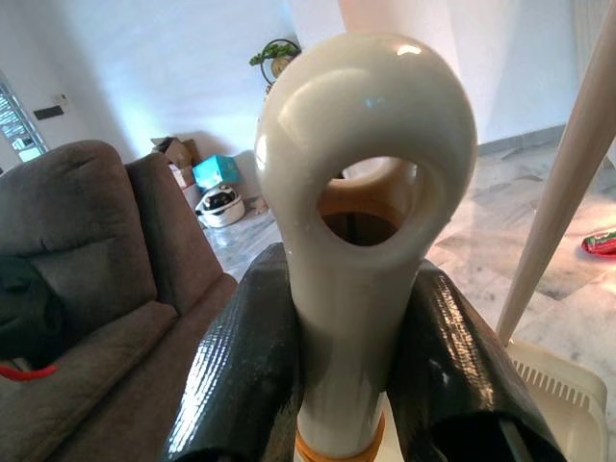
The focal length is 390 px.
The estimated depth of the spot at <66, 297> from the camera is 81cm.
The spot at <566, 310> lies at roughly 109cm from the camera.
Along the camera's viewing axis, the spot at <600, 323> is 101cm out.
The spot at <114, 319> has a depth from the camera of 83cm.
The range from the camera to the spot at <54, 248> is 84cm.
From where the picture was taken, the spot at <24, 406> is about 73cm away.
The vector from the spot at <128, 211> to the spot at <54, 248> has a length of 18cm.
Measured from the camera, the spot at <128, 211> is 85cm away.
